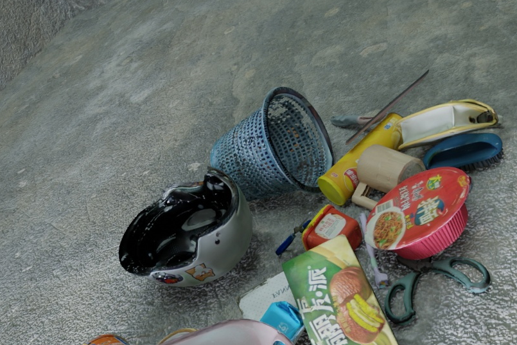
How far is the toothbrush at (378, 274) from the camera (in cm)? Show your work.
Edges: (360, 213), (384, 288)
Physical size parallel to the image plane ≈ 13.8 cm
Size in pixels = √((384 - 360)² + (288 - 213)²) = 79 px
Focal length ≈ 590 px
Depth = focal length × physical size / size in pixels = 590 × 13.8 / 79 = 103.1 cm
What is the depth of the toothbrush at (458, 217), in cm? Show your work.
Edges: (470, 177), (432, 254)
Physical size parallel to the image plane ≈ 14.5 cm
Size in pixels = √((470 - 432)² + (254 - 177)²) = 86 px
Depth = focal length × physical size / size in pixels = 590 × 14.5 / 86 = 99.5 cm
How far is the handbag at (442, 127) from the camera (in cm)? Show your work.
Edges: (400, 133), (493, 108)
Physical size parallel to the image plane ≈ 18.0 cm
Size in pixels = √((493 - 400)² + (133 - 108)²) = 96 px
Depth = focal length × physical size / size in pixels = 590 × 18.0 / 96 = 110.6 cm
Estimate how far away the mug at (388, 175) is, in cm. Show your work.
Edges: (354, 203), (416, 158)
Physical size parallel to the image plane ≈ 14.5 cm
Size in pixels = √((416 - 354)² + (203 - 158)²) = 77 px
Depth = focal length × physical size / size in pixels = 590 × 14.5 / 77 = 111.1 cm
